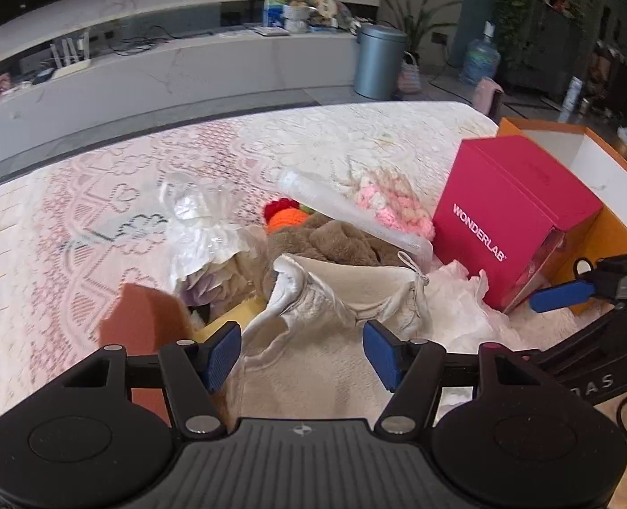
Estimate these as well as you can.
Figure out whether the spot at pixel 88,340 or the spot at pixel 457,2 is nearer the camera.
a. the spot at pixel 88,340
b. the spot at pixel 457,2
a.
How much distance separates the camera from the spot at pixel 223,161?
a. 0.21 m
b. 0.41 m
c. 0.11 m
b.
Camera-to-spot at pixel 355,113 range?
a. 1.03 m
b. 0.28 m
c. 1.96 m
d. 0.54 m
d.
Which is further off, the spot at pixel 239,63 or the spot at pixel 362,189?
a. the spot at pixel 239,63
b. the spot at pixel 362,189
a.
